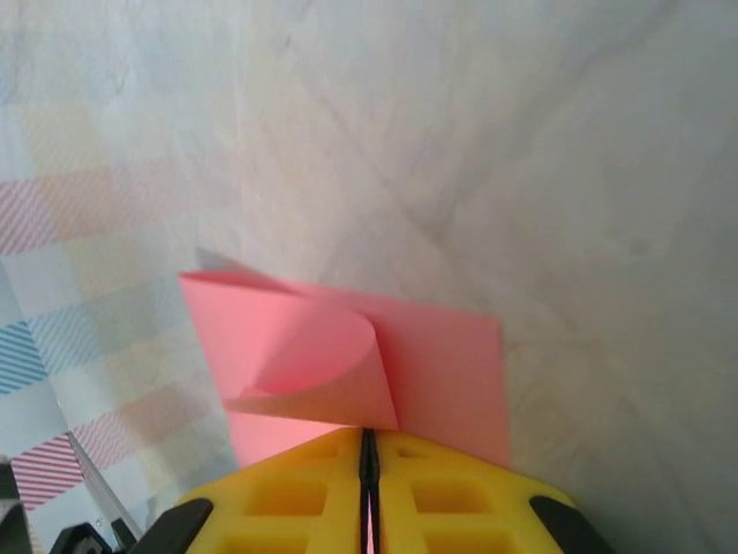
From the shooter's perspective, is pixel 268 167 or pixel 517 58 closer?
pixel 517 58

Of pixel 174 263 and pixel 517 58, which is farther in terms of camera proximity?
pixel 174 263

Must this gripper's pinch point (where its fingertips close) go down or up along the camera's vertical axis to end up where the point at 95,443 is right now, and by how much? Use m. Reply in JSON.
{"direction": "down", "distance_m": 0.123}

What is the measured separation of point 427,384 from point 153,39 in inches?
3.95

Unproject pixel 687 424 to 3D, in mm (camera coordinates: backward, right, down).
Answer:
(-50, 36, 16)

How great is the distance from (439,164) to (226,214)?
6.3cm

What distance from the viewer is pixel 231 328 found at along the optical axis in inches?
4.65

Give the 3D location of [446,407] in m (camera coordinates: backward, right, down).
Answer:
(-0.076, 0.014, 0.022)

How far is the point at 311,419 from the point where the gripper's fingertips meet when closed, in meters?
0.014

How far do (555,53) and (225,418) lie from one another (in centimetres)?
14.4

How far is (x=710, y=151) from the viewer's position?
0.135 feet

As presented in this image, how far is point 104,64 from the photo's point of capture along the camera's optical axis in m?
0.132

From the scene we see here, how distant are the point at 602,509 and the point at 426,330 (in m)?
0.034

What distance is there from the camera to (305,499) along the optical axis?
70 mm

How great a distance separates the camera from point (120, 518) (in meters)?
0.489

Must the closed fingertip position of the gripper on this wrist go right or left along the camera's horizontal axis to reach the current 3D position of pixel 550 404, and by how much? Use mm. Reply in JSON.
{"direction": "right", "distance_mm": 24}

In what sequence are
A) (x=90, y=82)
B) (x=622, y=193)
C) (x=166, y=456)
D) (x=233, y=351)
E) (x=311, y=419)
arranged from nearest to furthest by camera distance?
(x=622, y=193) < (x=311, y=419) < (x=233, y=351) < (x=90, y=82) < (x=166, y=456)

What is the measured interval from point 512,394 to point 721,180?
0.037 metres

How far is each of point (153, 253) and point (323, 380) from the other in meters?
0.092

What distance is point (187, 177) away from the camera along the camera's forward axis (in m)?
0.117

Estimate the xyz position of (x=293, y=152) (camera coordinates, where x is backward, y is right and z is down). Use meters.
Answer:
(-0.083, -0.013, -0.023)

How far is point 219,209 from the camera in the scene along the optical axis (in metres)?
0.110

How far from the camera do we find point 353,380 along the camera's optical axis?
85 millimetres

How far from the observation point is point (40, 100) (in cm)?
19.1

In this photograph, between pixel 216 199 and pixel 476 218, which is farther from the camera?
pixel 216 199

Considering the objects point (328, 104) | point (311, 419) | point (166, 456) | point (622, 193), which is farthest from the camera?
point (166, 456)

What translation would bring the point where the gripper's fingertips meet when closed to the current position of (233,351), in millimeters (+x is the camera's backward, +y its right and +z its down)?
(-29, -37, -15)
